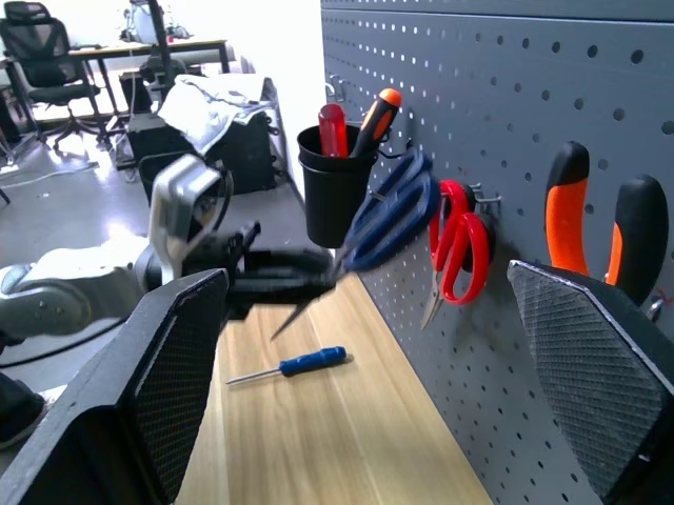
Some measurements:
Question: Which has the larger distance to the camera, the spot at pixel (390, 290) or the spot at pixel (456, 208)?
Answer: the spot at pixel (390, 290)

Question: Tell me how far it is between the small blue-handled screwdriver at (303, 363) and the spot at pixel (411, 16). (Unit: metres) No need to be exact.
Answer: roughly 0.39 m

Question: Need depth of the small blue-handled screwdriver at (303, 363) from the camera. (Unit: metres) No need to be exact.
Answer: roughly 0.52 m

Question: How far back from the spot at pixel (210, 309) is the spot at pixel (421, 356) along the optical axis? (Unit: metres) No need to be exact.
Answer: roughly 0.40 m

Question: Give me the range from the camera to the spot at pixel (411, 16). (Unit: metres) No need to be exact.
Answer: roughly 0.36 m

